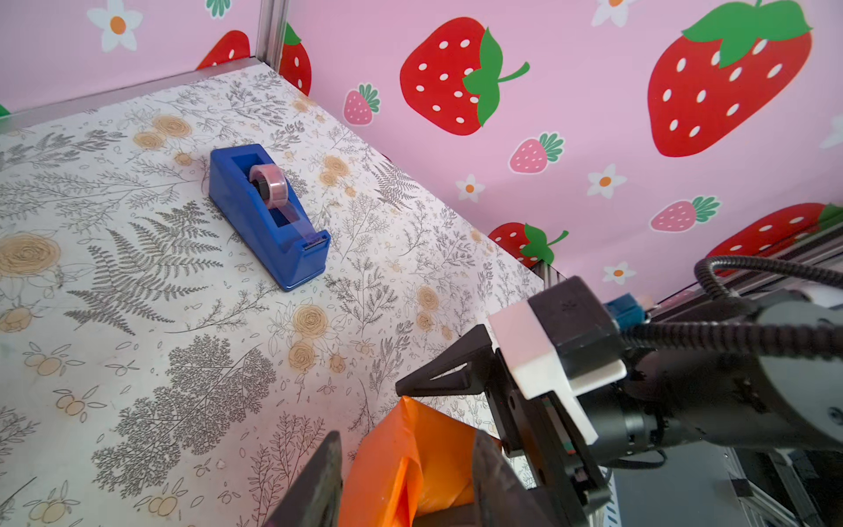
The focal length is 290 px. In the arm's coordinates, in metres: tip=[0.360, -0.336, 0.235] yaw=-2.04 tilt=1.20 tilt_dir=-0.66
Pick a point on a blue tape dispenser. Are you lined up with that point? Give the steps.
Blue tape dispenser: at (253, 194)
Going straight down, the gripper lands at: (290, 504)
Error right in the image ≈ -0.107 m
Error up in the image ≈ 0.242 m
Image right, in the arm's axes = (cos(yaw), sin(yaw)) = (cos(-2.04), sin(-2.04)) = (-0.452, -0.892)
Image up, in the arm's axes = (-sin(yaw), cos(yaw)) = (0.892, -0.452)
Move = error right × image right + error up × image up = -0.107 × (-0.452, -0.892) + 0.242 × (0.892, -0.452) = (0.264, -0.014) m
New position = tip + move = (0.360, -0.336) + (0.264, -0.014) = (0.624, -0.350) m
Length of the move = √(0.264² + (-0.014)²) = 0.264 m
Lined up (within 0.02 m)? 0.264 ≥ 0.02, so no
